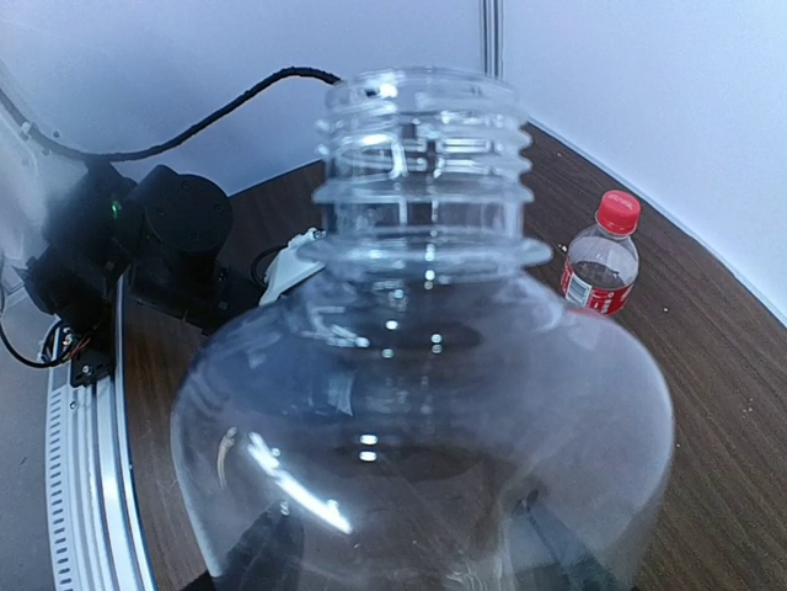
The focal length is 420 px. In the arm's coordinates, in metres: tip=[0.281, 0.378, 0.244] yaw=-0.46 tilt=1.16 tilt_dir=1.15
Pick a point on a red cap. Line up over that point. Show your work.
Red cap: at (619, 212)
Going straight down, the gripper lands at: (435, 577)
Offset right in the picture: about 0.145 m
Offset up in the picture: about 0.194 m
Picture right, in the arm's axes = (cos(yaw), sin(yaw)) = (cos(-0.46), sin(-0.46)) = (0.896, -0.444)
Picture up, in the arm's axes = (-sin(yaw), cos(yaw)) = (0.444, 0.896)
Move = offset right * picture right + offset up * picture up = 0.145 * (0.896, -0.444) + 0.194 * (0.444, 0.896) = (0.216, 0.109) m
Goal = tip + move = (0.281, 0.378) + (0.216, 0.109) = (0.497, 0.487) m
Distance to move = sqrt(0.216^2 + 0.109^2) = 0.242 m
Lined up before moving (within 0.02 m)? 0.242 >= 0.02, so no
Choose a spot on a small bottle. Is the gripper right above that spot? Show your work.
Small bottle: at (603, 259)
Going straight down, the gripper lands at: (435, 577)
Offset right in the picture: about 0.142 m
Offset up in the picture: about 0.192 m
Picture right, in the arm's axes = (cos(yaw), sin(yaw)) = (cos(-0.46), sin(-0.46)) = (0.896, -0.444)
Picture up, in the arm's axes = (-sin(yaw), cos(yaw)) = (0.444, 0.896)
Move = offset right * picture right + offset up * picture up = 0.142 * (0.896, -0.444) + 0.192 * (0.444, 0.896) = (0.212, 0.109) m
Goal = tip + move = (0.281, 0.378) + (0.212, 0.109) = (0.493, 0.487) m
Distance to move = sqrt(0.212^2 + 0.109^2) = 0.238 m
Lined up (within 0.02 m)? 0.238 >= 0.02, so no
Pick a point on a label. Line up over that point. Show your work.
Label: at (603, 301)
Going straight down, the gripper lands at: (435, 577)
Offset right in the picture: about 0.145 m
Offset up in the picture: about 0.178 m
Picture right, in the arm's axes = (cos(yaw), sin(yaw)) = (cos(-0.46), sin(-0.46)) = (0.896, -0.444)
Picture up, in the arm's axes = (-sin(yaw), cos(yaw)) = (0.444, 0.896)
Move = offset right * picture right + offset up * picture up = 0.145 * (0.896, -0.444) + 0.178 * (0.444, 0.896) = (0.209, 0.095) m
Goal = tip + move = (0.281, 0.378) + (0.209, 0.095) = (0.490, 0.473) m
Distance to move = sqrt(0.209^2 + 0.095^2) = 0.230 m
Lined up before moving (within 0.02 m)? 0.230 >= 0.02, so no
